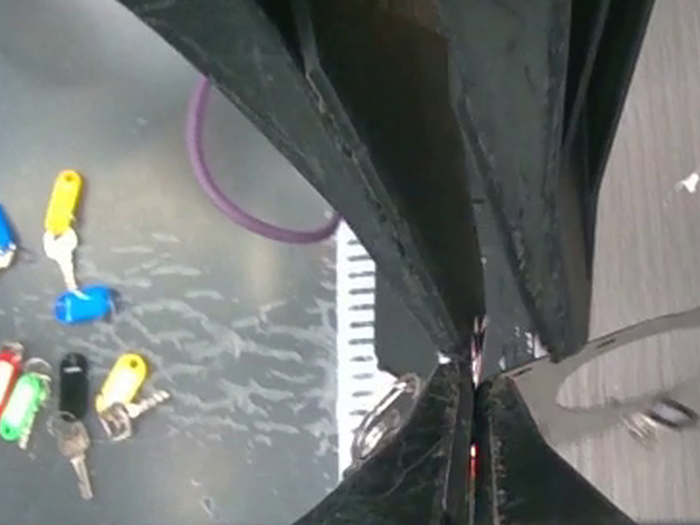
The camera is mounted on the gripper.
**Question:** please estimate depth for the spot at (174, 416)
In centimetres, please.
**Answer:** Approximately 58.5 centimetres.

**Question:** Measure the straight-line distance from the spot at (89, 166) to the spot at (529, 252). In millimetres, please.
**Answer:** Approximately 578 millimetres.

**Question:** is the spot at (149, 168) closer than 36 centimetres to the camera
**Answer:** No.

